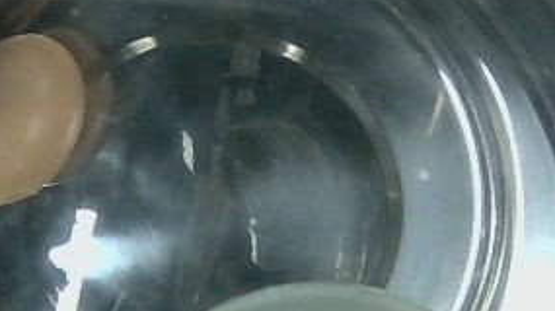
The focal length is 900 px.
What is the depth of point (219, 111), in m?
0.304
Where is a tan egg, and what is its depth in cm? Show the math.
Position in the image: (14, 113)
Endpoints: (13, 37), (13, 201)
Size in the image = 201 - 37 = 164 px
Real size ≈ 5.5 cm
Distance = focal length × real size / size in the image = 900 × 5.5 / 164 = 30.2 cm
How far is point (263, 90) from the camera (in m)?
0.296
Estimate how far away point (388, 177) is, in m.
0.291
